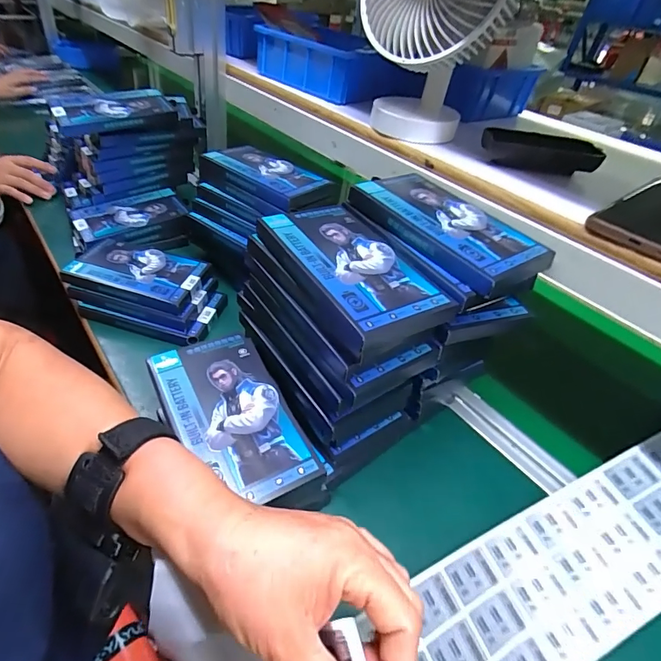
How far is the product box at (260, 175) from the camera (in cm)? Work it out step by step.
Edge pixels: (202, 154), (335, 202)
True span ≈ 19.1 cm
Span in the image = √((335 - 202)² + (202 - 154)²) = 141 px
Focal length ≈ 430 px
Distance = focal length · true span / span in the image = 430 · 19.1 / 141 = 58.2 cm
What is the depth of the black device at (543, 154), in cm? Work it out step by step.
Edge pixels: (481, 144), (603, 161)
True span ≈ 12.9 cm
Span in the image = √((603 - 481)² + (161 - 144)²) = 123 px
Distance = focal length · true span / span in the image = 430 · 12.9 / 123 = 45.1 cm
